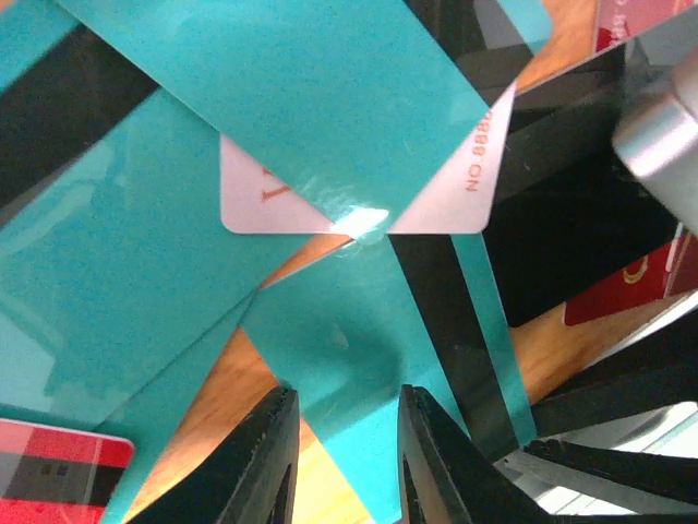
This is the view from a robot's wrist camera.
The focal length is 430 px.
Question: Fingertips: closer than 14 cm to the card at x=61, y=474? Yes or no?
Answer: yes

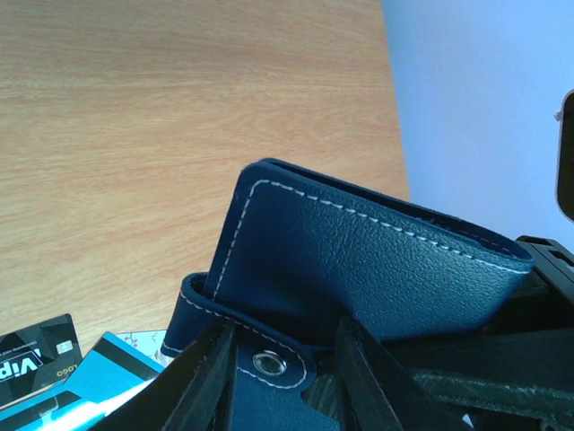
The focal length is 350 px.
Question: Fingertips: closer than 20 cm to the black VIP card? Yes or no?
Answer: no

